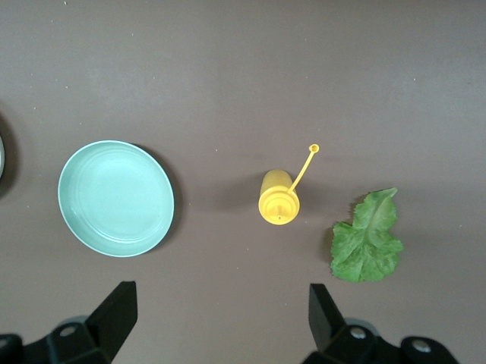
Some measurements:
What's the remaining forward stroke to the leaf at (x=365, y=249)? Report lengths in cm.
30.6 centimetres.
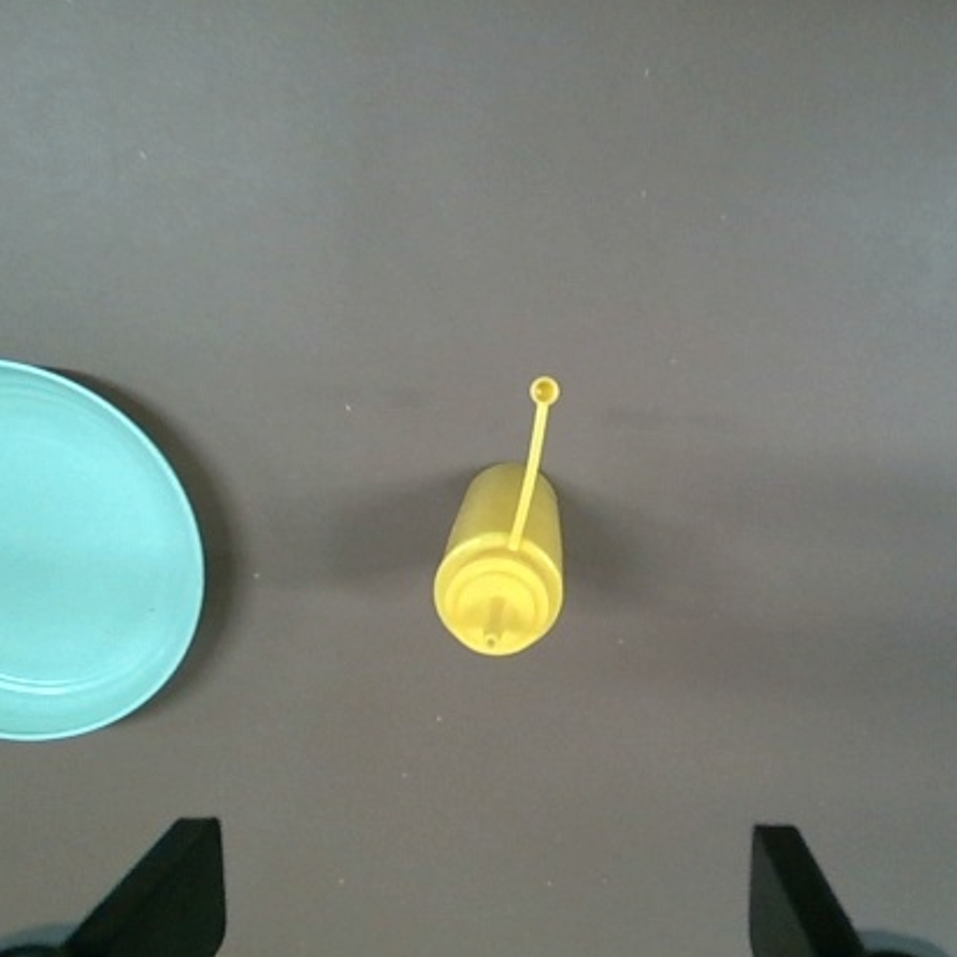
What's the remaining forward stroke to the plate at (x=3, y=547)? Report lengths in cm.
30.5 centimetres.
